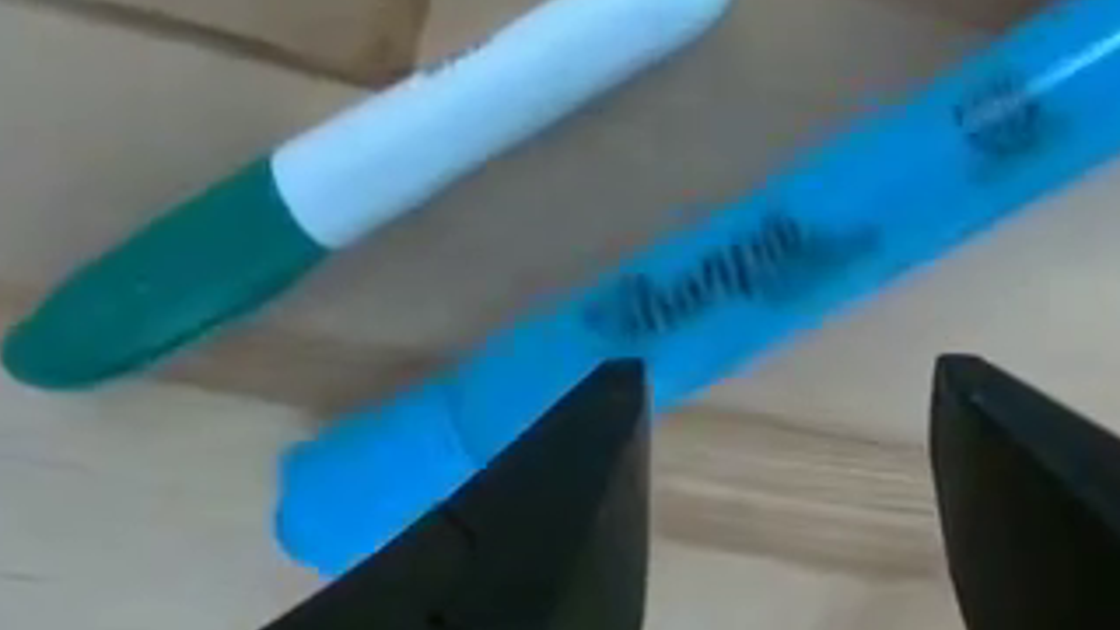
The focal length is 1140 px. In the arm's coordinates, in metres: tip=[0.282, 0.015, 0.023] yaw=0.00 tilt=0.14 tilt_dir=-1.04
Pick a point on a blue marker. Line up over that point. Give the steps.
Blue marker: pixel (782, 267)
Spot straight below the gripper: (794, 331)
Gap right in the image ≈ -0.002 m
Gap up in the image ≈ 0.007 m
Image right, in the arm's axes = (cos(yaw), sin(yaw)) = (cos(0.00), sin(0.00)) = (1.000, 0.000)
Image up, in the arm's axes = (-sin(yaw), cos(yaw)) = (0.000, 1.000)
Move = gap right · image right + gap up · image up = -0.002 · (1.000, 0.000) + 0.007 · (0.000, 1.000) = (-0.002, 0.007) m
New position = tip + move = (0.282, 0.015) + (-0.002, 0.007) = (0.280, 0.022) m
Length of the move = √((-0.002)² + 0.007²) = 0.007 m
Lined up already (within 0.02 m)? 0.007 < 0.02, so yes
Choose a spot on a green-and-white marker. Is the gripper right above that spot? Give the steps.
Green-and-white marker: pixel (379, 176)
Spot straight below the gripper: (794, 331)
Gap right in the image ≈ -0.043 m
Gap up in the image ≈ 0.018 m
Image right, in the arm's axes = (cos(yaw), sin(yaw)) = (cos(0.00), sin(0.00)) = (1.000, 0.000)
Image up, in the arm's axes = (-sin(yaw), cos(yaw)) = (0.000, 1.000)
Move = gap right · image right + gap up · image up = -0.043 · (1.000, 0.000) + 0.018 · (0.000, 1.000) = (-0.043, 0.018) m
New position = tip + move = (0.282, 0.015) + (-0.043, 0.018) = (0.239, 0.033) m
Length of the move = √((-0.043)² + 0.018²) = 0.047 m
Lined up (within 0.02 m)? 0.047 ≥ 0.02, so no
